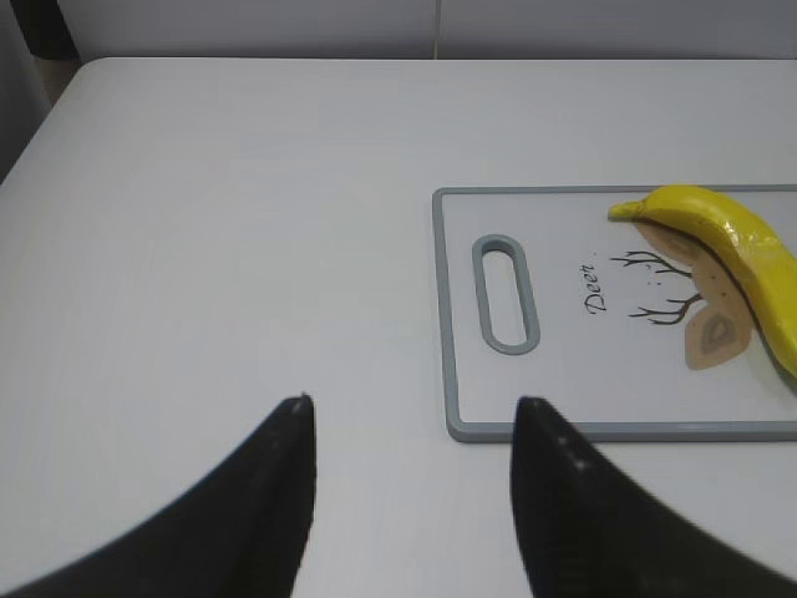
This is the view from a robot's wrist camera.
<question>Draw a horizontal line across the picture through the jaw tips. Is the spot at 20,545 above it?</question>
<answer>no</answer>
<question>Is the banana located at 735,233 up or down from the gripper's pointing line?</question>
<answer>down</answer>
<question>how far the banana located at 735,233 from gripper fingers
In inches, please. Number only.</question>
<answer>15.8</answer>
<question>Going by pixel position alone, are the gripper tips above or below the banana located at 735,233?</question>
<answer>below</answer>
